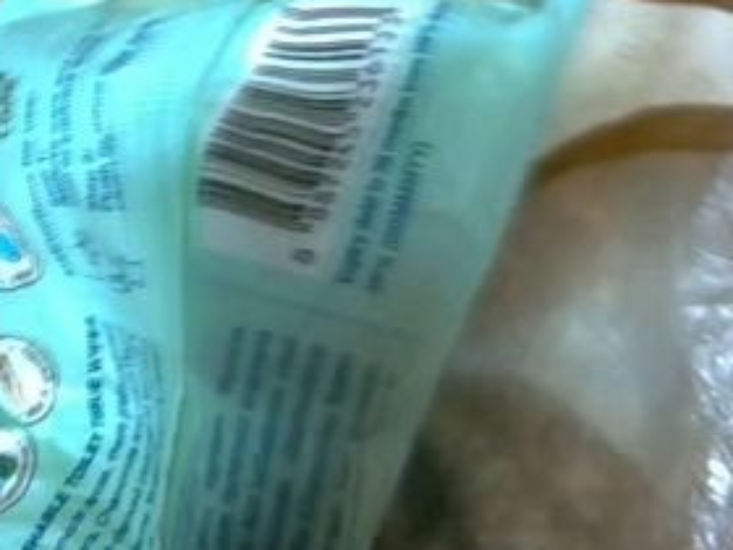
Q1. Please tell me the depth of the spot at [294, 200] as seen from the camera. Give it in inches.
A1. 3.1

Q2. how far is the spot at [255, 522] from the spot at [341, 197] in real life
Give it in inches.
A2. 1.2

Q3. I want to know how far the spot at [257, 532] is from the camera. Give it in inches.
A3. 3.0

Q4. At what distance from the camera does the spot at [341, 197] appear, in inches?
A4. 3.1

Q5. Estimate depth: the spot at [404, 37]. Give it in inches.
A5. 3.2

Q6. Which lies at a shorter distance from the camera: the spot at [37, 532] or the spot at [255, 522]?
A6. spot at [255, 522]

